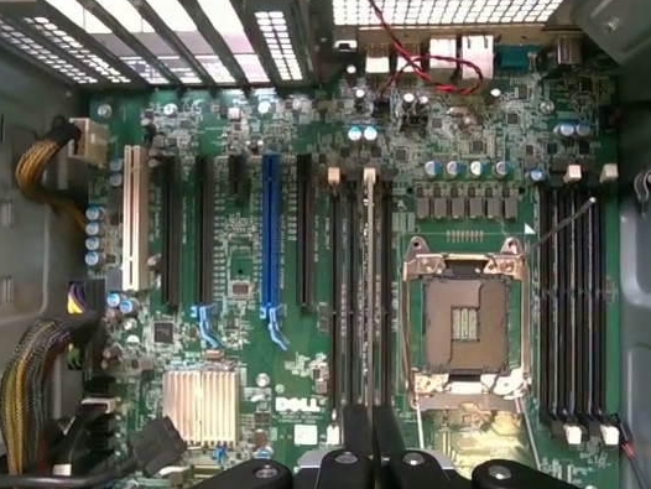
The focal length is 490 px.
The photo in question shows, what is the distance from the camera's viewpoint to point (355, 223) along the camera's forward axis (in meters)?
0.293

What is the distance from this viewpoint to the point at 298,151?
29.7 centimetres

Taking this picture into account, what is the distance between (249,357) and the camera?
0.977ft

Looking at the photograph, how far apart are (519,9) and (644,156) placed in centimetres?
10.9

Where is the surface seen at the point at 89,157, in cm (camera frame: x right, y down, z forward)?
(-13.8, -5.1, 28.3)

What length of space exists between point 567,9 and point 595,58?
0.209 feet

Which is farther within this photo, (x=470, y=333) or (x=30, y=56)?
(x=470, y=333)

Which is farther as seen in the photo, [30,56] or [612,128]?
[612,128]

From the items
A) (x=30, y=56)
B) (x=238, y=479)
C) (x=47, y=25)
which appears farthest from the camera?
(x=30, y=56)

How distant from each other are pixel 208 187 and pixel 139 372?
12.2 centimetres

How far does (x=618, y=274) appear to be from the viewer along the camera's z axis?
285mm

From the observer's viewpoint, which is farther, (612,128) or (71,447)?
(612,128)

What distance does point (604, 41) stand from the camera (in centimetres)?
23.3

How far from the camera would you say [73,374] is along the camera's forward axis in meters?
0.296

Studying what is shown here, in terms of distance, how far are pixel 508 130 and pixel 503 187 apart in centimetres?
3.5

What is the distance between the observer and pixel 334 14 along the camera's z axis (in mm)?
245

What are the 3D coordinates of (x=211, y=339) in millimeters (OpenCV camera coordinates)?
(-66, 55, 283)

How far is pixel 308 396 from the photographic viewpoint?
0.970 ft

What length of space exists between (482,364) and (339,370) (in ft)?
0.277

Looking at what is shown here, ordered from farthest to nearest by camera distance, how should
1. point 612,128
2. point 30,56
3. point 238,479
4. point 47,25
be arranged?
1. point 612,128
2. point 30,56
3. point 47,25
4. point 238,479

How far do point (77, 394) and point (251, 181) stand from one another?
16.8 centimetres

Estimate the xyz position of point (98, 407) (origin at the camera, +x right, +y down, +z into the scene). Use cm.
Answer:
(-13.4, 9.7, 28.8)

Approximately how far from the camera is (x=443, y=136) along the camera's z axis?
29.2 centimetres
